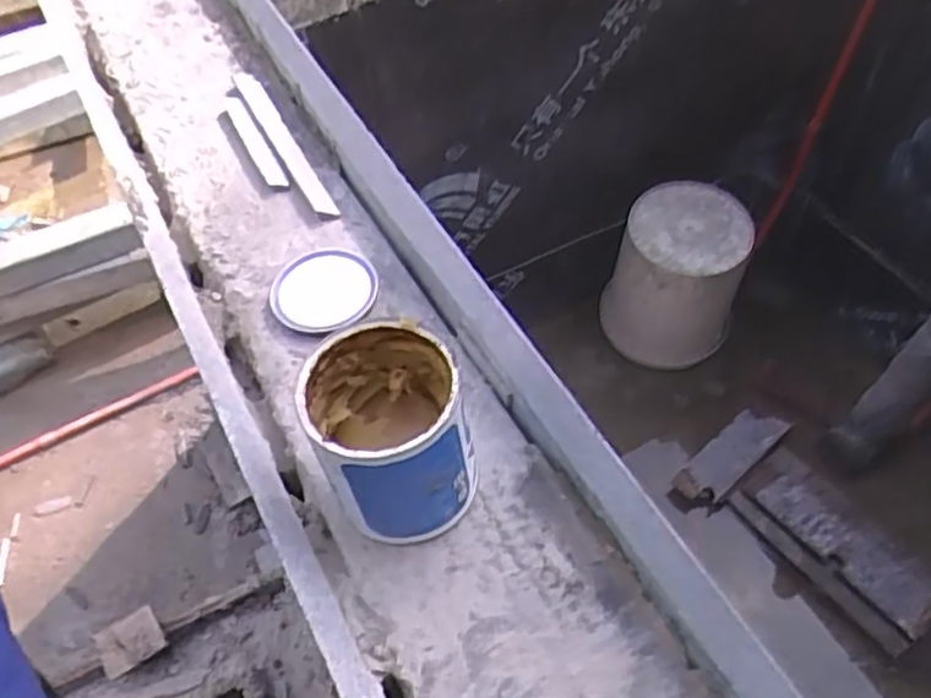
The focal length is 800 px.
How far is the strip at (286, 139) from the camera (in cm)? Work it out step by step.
Edge pixels: (240, 72), (329, 215)
Actual span ≈ 17.2 cm
Span in pixels = √((329 - 240)² + (215 - 72)²) = 168 px
Depth = focal length · actual span / span in pixels = 800 · 17.2 / 168 = 81.9 cm
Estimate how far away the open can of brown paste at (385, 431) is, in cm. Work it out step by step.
Edge pixels: (388, 320), (389, 544)
Actual span ≈ 14.8 cm
Span in pixels = √((389 - 388)² + (544 - 320)²) = 224 px
Depth = focal length · actual span / span in pixels = 800 · 14.8 / 224 = 52.9 cm
